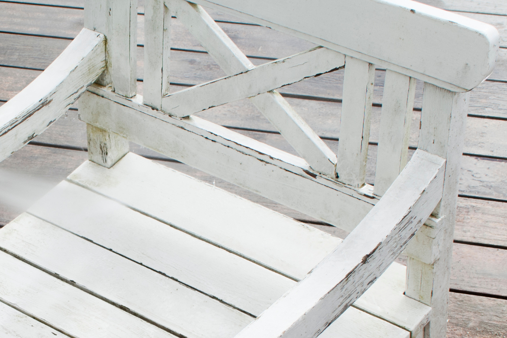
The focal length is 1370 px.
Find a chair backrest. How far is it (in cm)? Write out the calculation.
Position in the image: (287, 11)
Endpoints: (87, 0), (461, 126)
Size in pixels = sqrt((461 - 87)^2 + (126 - 0)^2) = 395 px
True size: about 51.0 cm
Depth = focal length * true size / size in pixels = 1370 * 51.0 / 395 = 176.9 cm
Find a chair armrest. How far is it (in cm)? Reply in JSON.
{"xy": [312, 300], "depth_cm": 153.2}
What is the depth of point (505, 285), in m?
2.392
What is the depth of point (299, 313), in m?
1.517
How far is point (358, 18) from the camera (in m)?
1.635
